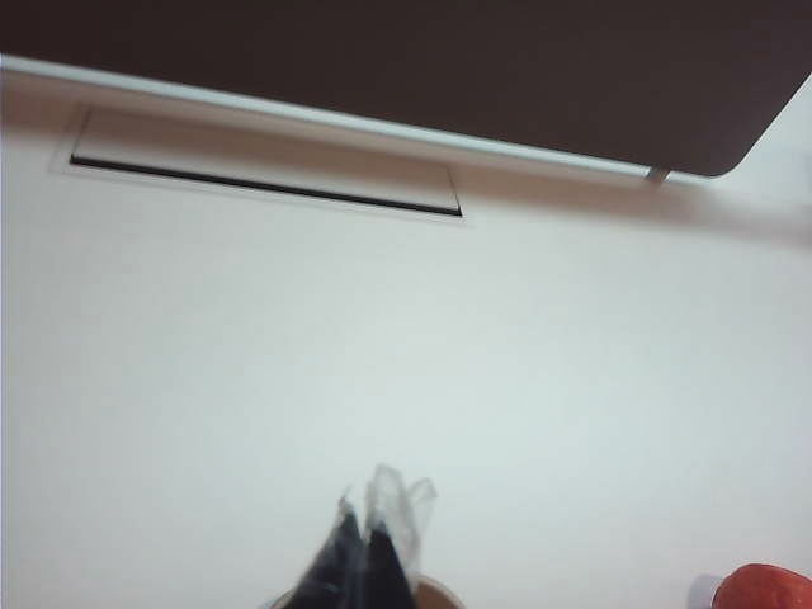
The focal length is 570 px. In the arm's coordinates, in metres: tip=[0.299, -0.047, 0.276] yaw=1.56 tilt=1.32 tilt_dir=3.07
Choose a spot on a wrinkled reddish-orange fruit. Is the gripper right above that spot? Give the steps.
Wrinkled reddish-orange fruit: at (754, 586)
Spot straight below the gripper: below the picture
Offset right in the picture ~ 0.272 m
Offset up in the picture ~ 0.095 m
Picture right, in the arm's axes = (cos(yaw), sin(yaw)) = (cos(1.56), sin(1.56)) = (0.011, 1.000)
Picture up, in the arm's axes = (-sin(yaw), cos(yaw)) = (-1.000, 0.011)
Move = offset right * picture right + offset up * picture up = 0.272 * (0.011, 1.000) + 0.095 * (-1.000, 0.011) = (-0.092, 0.273) m
New position = tip + move = (0.299, -0.047) + (-0.092, 0.273) = (0.207, 0.226) m
Distance to move = sqrt((-0.092)**2 + 0.273**2) = 0.288 m
Lined up (within 0.02 m)? 0.288 >= 0.02, so no
